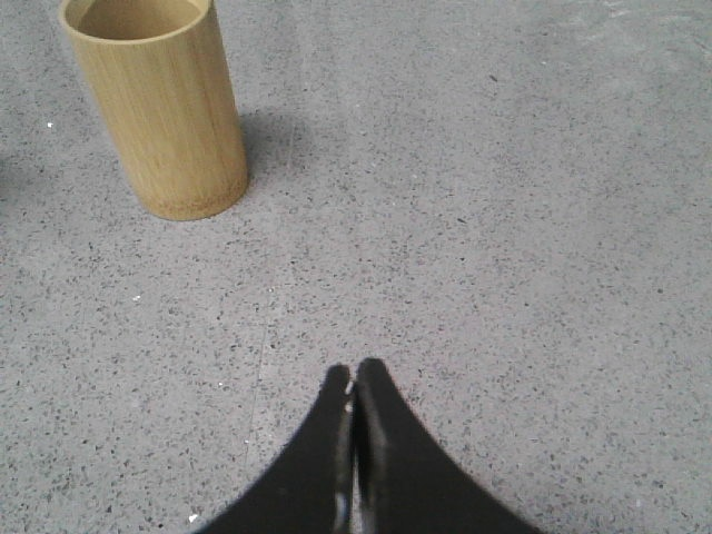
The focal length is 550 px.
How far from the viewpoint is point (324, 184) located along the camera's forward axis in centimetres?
39.1

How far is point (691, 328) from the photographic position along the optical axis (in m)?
0.316

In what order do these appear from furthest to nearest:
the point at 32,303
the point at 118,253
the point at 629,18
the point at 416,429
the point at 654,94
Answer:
the point at 629,18, the point at 654,94, the point at 118,253, the point at 32,303, the point at 416,429

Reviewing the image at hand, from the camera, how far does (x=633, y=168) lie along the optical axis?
1.324 ft

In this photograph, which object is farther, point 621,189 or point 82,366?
point 621,189

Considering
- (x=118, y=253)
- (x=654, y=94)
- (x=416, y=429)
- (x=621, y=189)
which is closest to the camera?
(x=416, y=429)

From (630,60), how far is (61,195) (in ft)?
1.583

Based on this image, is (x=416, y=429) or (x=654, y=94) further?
(x=654, y=94)

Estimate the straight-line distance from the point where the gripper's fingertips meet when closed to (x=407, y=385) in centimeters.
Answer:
18.2

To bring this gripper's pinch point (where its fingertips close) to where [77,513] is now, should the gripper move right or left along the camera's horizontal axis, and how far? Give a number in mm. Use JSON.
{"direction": "left", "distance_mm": 128}

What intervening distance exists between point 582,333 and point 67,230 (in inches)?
12.82

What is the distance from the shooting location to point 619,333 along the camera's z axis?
31.4 cm

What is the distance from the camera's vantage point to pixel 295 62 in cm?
49.0

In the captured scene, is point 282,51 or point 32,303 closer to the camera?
point 32,303

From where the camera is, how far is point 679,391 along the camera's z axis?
0.957ft

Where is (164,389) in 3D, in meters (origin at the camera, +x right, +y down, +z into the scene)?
(-0.099, 0.071, 0.290)

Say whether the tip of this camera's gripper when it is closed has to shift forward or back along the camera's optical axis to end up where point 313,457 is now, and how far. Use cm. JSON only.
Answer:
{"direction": "back", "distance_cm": 3.9}

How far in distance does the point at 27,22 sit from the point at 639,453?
608mm

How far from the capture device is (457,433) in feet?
0.906

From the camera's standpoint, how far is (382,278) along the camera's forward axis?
33.7 cm

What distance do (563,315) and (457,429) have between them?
98 mm

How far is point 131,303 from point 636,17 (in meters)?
0.536

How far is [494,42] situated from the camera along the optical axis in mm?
515

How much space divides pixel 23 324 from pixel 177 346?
0.297 feet

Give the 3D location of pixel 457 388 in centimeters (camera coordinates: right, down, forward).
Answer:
(5.6, 7.2, 29.2)

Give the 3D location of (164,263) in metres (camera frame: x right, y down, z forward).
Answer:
(-0.117, 0.006, 0.343)

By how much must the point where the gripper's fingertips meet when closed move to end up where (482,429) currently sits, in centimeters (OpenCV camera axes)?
(6.3, 5.7, 16.1)
